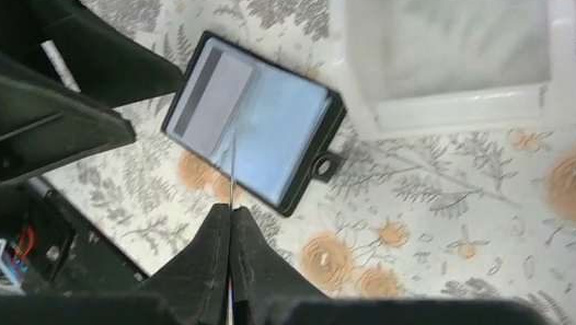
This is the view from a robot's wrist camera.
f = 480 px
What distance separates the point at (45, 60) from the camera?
269 mm.
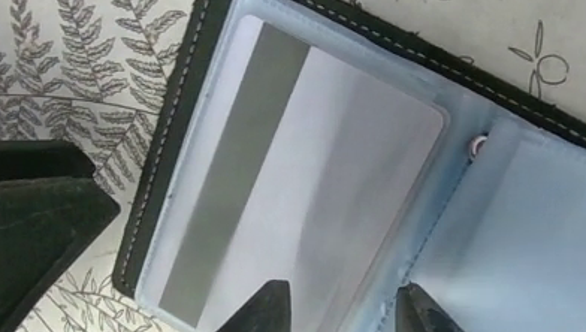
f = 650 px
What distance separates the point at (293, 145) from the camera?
158 mm.
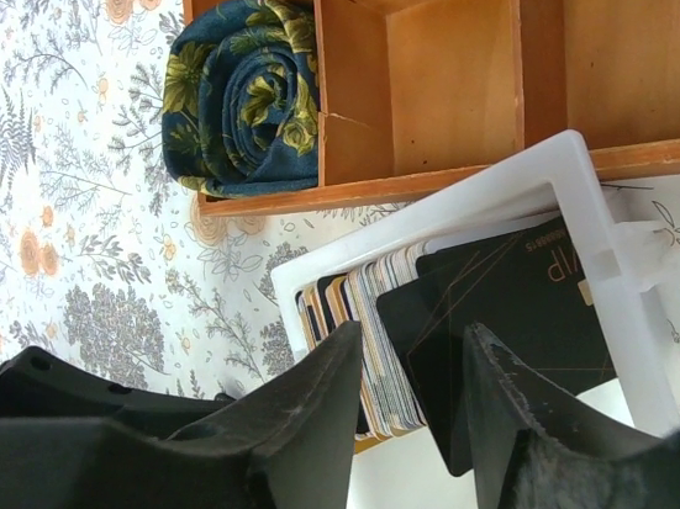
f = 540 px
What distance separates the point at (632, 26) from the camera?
179 mm.
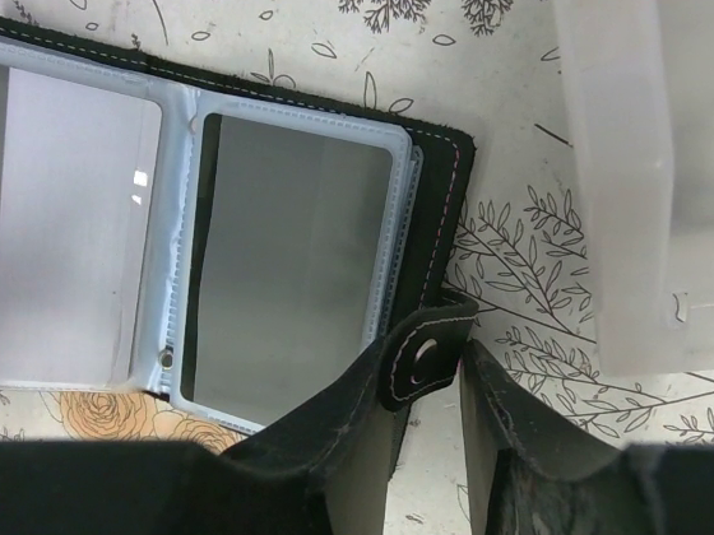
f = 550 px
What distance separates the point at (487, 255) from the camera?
143 mm.
